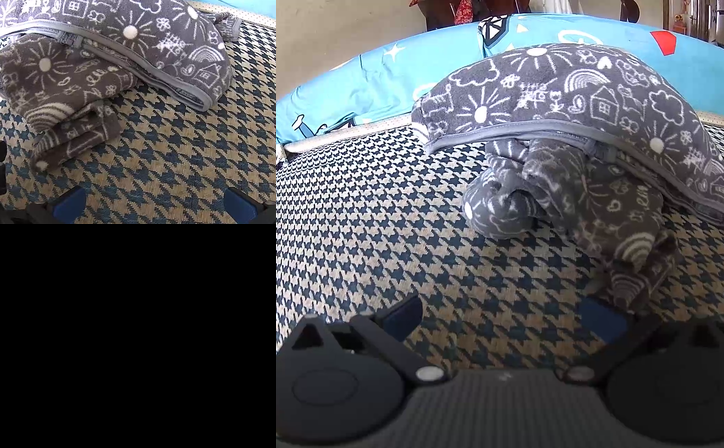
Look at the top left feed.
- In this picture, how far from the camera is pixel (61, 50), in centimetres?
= 23
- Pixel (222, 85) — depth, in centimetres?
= 22
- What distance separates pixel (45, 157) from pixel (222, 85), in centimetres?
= 20
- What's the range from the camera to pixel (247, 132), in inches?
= 8
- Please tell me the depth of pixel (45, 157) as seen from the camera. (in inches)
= 7
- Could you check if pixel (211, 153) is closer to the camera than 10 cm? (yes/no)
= no
